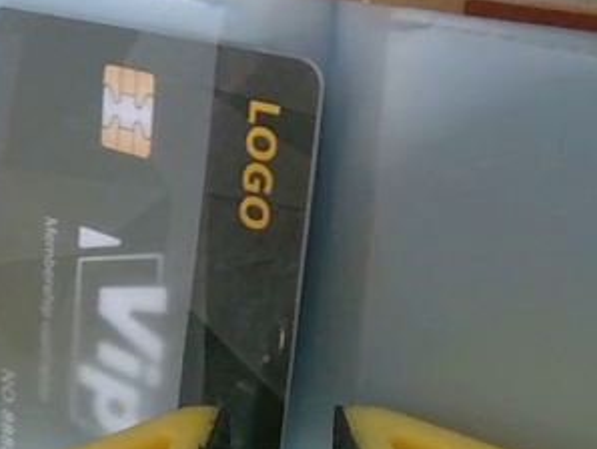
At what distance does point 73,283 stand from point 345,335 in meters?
0.041

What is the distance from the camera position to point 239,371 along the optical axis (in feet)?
0.325

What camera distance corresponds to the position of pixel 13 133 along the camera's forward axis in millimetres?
110

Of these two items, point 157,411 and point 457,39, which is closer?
point 457,39

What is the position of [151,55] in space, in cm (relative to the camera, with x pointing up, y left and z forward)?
(2.1, 1.8, 9.5)

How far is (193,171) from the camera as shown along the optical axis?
0.314ft

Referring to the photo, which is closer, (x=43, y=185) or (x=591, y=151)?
(x=591, y=151)

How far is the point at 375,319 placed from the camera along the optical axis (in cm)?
9.1

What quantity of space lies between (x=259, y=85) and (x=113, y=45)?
0.86 inches

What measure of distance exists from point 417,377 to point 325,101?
1.27 inches

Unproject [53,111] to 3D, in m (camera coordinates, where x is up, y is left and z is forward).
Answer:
(0.015, 0.033, 0.105)

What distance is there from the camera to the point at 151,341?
0.105 metres

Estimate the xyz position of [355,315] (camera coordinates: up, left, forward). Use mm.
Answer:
(-10, -7, 92)

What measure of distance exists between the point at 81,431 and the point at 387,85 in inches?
2.71

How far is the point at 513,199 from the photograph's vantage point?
0.258ft

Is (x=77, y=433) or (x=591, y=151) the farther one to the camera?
(x=77, y=433)

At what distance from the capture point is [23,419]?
123 mm

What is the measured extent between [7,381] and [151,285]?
37 millimetres

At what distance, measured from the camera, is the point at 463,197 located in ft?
0.268

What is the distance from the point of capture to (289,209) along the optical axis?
0.301ft
